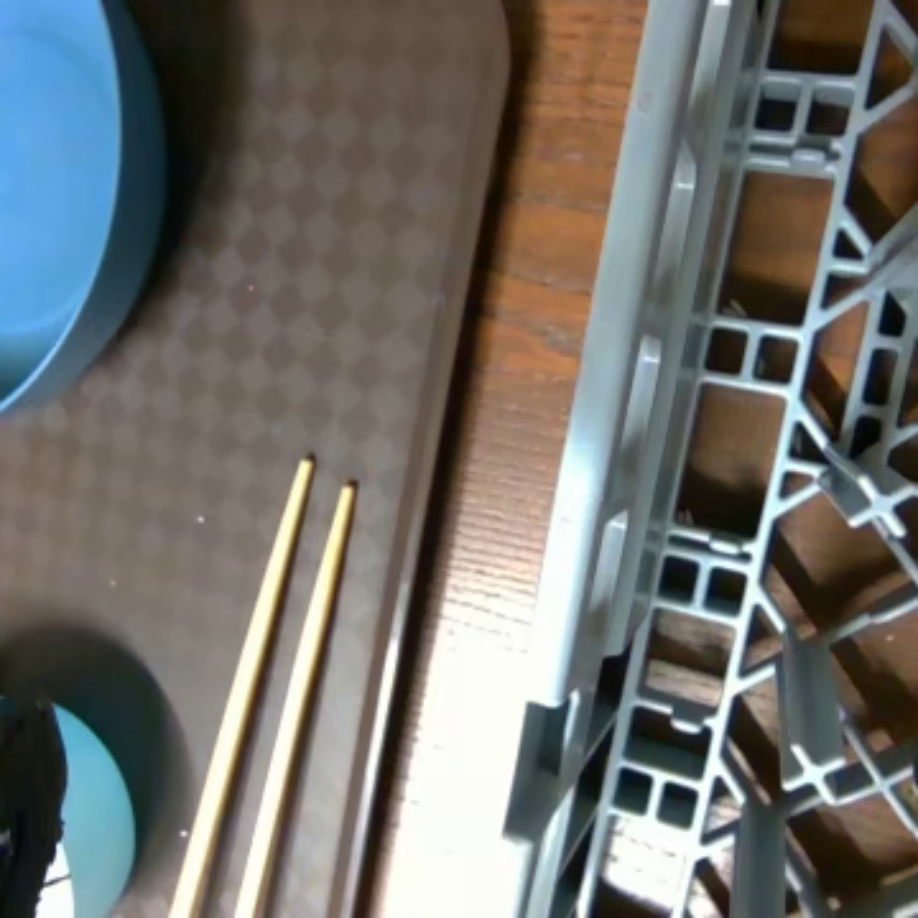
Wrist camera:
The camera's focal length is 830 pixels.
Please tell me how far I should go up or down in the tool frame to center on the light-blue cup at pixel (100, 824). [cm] down 18.9 cm
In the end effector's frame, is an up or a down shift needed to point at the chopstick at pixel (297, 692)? down
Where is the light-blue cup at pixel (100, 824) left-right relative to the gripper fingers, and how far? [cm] left 15.3 cm
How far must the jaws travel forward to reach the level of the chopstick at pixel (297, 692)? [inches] 6.4 in
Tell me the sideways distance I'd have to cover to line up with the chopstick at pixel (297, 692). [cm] left 7.3 cm
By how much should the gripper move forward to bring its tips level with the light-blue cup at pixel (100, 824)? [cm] 15.5 cm
